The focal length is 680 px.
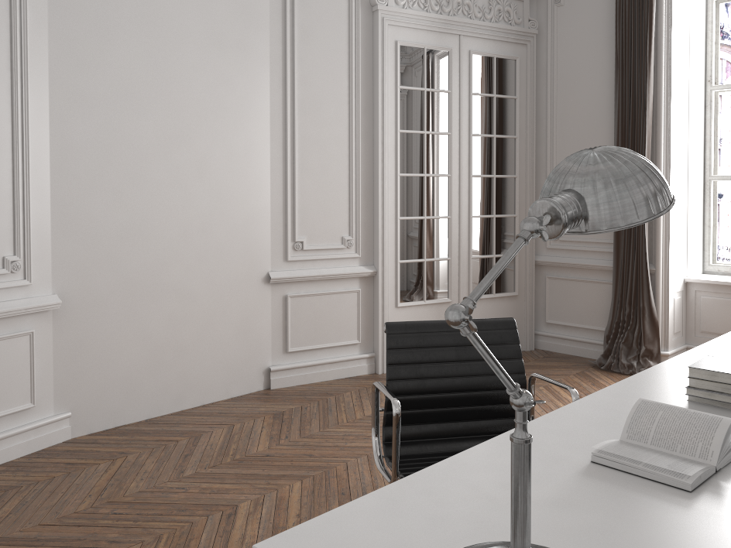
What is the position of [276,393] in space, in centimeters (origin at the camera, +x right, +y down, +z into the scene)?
(-60, 81, 477)

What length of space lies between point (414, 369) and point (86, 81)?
2648mm

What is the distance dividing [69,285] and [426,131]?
2792mm

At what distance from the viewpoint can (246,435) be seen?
13.0ft

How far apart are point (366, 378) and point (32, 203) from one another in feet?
8.46

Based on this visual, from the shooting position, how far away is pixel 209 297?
176 inches

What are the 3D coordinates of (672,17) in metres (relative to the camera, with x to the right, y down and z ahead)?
(2.31, -1.93, 4.96)

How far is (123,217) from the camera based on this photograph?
4015 mm

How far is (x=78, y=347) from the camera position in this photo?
391 centimetres

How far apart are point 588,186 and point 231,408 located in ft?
12.2

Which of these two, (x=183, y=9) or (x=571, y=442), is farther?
(x=183, y=9)

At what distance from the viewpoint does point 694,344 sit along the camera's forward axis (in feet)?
17.9

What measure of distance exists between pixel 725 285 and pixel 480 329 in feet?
12.1

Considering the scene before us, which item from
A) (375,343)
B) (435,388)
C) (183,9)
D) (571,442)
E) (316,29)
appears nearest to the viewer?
(571,442)

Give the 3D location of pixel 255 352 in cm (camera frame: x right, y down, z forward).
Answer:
(-76, 53, 477)

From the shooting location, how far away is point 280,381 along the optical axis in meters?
4.89

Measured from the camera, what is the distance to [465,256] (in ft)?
18.2

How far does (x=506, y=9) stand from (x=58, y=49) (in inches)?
139

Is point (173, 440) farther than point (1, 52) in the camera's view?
Yes

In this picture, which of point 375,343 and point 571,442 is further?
point 375,343

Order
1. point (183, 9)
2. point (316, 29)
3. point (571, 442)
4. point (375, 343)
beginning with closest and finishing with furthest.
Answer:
point (571, 442) < point (183, 9) < point (316, 29) < point (375, 343)

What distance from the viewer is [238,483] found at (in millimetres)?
3335

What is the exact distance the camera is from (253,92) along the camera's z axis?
4.57 meters
